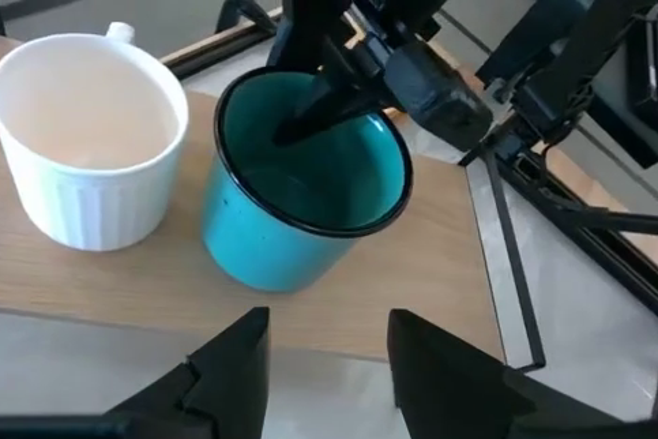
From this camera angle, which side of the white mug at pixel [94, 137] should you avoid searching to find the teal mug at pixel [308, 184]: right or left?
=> left
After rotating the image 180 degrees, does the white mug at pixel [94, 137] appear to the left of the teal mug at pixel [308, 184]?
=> no
